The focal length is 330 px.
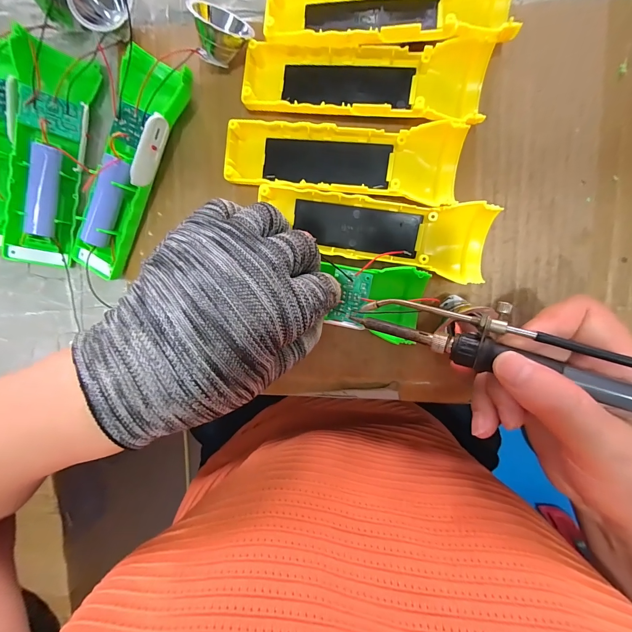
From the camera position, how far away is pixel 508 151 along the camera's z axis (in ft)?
0.765

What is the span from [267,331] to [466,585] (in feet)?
0.549

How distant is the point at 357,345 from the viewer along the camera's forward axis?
0.256m

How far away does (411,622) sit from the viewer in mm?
158

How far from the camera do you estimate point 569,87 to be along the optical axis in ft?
0.742

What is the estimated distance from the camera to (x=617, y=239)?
232 millimetres

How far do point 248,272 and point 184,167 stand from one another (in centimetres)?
16.6

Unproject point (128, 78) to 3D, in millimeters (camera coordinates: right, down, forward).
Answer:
(-131, -166, 228)

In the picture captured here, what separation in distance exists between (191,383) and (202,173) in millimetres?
185

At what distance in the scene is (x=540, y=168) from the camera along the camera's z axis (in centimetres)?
23.1

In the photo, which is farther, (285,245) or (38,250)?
(38,250)

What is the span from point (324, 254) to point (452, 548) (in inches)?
7.62

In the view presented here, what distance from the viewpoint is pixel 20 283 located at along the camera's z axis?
279mm

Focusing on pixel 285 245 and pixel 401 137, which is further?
pixel 401 137

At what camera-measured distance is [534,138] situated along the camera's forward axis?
0.230 m

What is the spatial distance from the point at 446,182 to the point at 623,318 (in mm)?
163

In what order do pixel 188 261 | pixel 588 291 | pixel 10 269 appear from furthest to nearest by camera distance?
pixel 10 269, pixel 588 291, pixel 188 261

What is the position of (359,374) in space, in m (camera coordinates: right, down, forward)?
(0.034, 0.047, 0.260)

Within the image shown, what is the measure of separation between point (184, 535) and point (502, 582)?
6.88 inches

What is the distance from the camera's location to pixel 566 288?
0.783 feet

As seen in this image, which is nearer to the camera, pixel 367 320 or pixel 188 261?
pixel 188 261

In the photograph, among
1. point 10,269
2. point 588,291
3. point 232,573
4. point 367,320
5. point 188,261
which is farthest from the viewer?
point 10,269

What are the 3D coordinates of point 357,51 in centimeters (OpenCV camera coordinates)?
(2.8, -17.8, 22.0)
